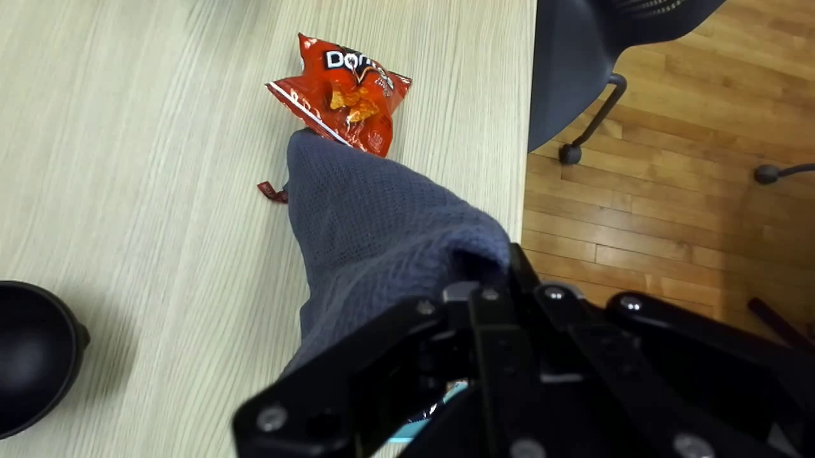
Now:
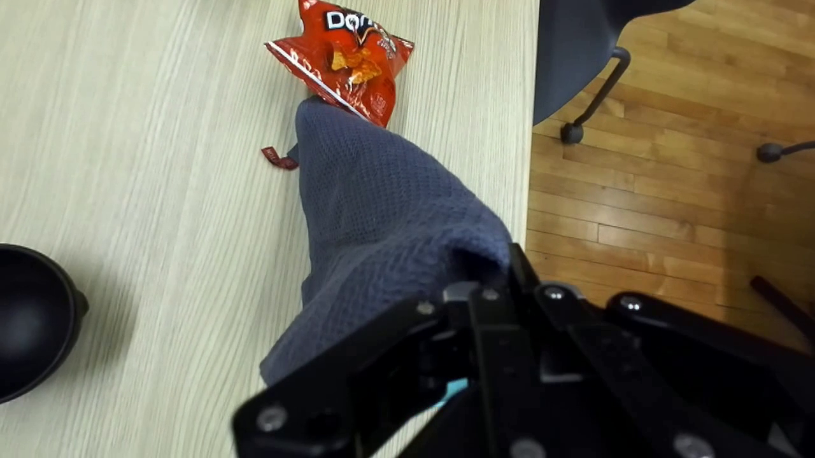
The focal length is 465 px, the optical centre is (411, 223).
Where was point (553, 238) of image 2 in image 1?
[551, 258]
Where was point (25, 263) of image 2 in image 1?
[28, 298]
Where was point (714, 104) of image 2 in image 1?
[711, 125]
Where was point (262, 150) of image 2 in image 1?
[259, 185]
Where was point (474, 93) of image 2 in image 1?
[470, 127]
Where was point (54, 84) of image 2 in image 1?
[61, 120]
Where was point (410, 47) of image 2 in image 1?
[407, 83]
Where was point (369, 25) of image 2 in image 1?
[367, 64]
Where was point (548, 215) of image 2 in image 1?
[546, 235]
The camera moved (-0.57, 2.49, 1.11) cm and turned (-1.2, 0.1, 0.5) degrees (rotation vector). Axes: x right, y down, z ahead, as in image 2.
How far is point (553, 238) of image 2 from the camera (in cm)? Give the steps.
Same point in image 1: (551, 258)
Lens distortion: small
Without the rotation = (551, 258) rotated by (1.2, -0.1, -0.5) degrees = (550, 247)
Shift in y = 247 - 238 = 9 px, too small to triangulate
Estimated depth ~ 130.7 cm
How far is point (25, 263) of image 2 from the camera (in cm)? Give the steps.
Same point in image 1: (28, 298)
Lens distortion: small
Without the rotation = (28, 298) rotated by (1.2, -0.1, -0.5) degrees = (29, 291)
Shift in y = 291 - 263 = 28 px
Pixels from centre = 291 - 223 = 68 px
Depth = (focal length * move down - pixels from centre * move ahead) / shift = (465 * 2.49 - 68 * 1.11) / 28 = (1157.85 - 75.48) / 28 = 1082.37 / 28 = 38.7 cm
